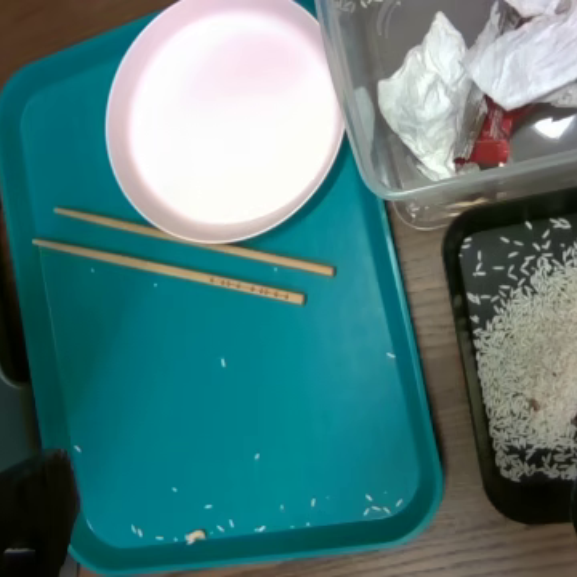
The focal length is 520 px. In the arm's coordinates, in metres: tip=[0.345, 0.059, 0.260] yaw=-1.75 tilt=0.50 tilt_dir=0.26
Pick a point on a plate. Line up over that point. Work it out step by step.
Plate: at (225, 129)
Where the gripper would land: (412, 349)
Offset right in the image ≈ -0.141 m
Offset up in the image ≈ 0.160 m
Image right, in the arm's axes = (cos(yaw), sin(yaw)) = (cos(-1.75), sin(-1.75)) = (-0.178, -0.984)
Image up, in the arm's axes = (-sin(yaw), cos(yaw)) = (0.984, -0.178)
Move = offset right × image right + offset up × image up = -0.141 × (-0.178, -0.984) + 0.160 × (0.984, -0.178) = (0.183, 0.110) m
Goal = tip + move = (0.345, 0.059) + (0.183, 0.110) = (0.528, 0.169) m
Distance to move = √(0.183² + 0.110²) = 0.214 m
Lined up to begin with (within 0.02 m)? 0.214 ≥ 0.02, so no
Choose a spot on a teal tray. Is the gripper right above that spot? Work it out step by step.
Teal tray: at (233, 407)
Where the gripper would land: (412, 349)
Offset right in the image ≈ -0.132 m
Offset up in the image ≈ -0.048 m
Image right, in the arm's axes = (cos(yaw), sin(yaw)) = (cos(-1.75), sin(-1.75)) = (-0.178, -0.984)
Image up, in the arm's axes = (-sin(yaw), cos(yaw)) = (0.984, -0.178)
Move = offset right × image right + offset up × image up = -0.132 × (-0.178, -0.984) + (-0.048) × (0.984, -0.178) = (-0.024, 0.138) m
Goal = tip + move = (0.345, 0.059) + (-0.024, 0.138) = (0.321, 0.197) m
Distance to move = √((-0.024)² + 0.138²) = 0.140 m
Lined up (within 0.02 m)? 0.140 ≥ 0.02, so no
